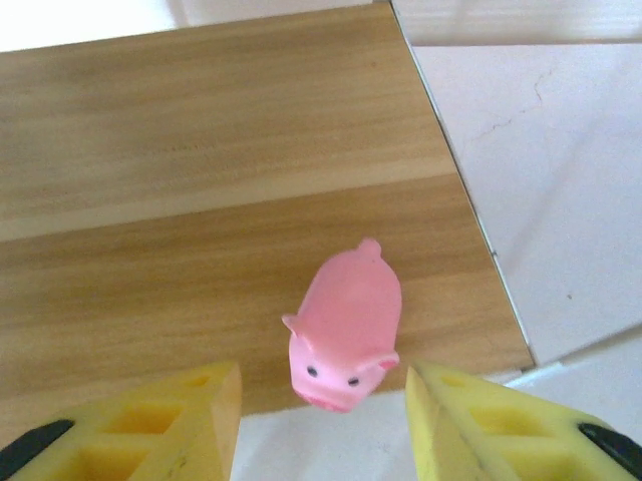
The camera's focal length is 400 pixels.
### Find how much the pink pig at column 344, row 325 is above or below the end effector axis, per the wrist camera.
I'd say 0.1 cm up.

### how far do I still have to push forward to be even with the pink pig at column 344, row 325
2.0 cm along the approach axis.

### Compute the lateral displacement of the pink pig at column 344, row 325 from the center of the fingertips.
Just about 0.6 cm right.

